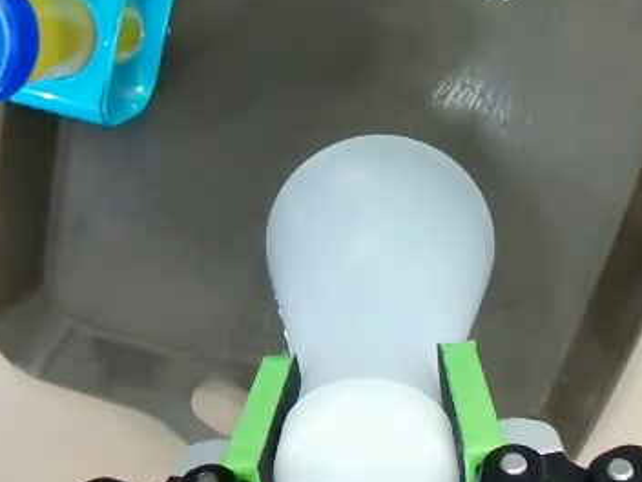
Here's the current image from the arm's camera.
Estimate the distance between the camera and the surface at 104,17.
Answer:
20.1 cm
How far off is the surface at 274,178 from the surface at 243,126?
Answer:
2.5 cm
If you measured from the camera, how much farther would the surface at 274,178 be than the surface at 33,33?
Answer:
12.3 cm
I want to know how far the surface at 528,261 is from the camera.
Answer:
28.8 cm
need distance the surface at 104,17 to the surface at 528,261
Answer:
20.3 cm
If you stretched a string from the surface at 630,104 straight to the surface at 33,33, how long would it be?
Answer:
23.3 cm
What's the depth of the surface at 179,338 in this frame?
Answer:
31.0 cm
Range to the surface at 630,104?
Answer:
26.0 cm
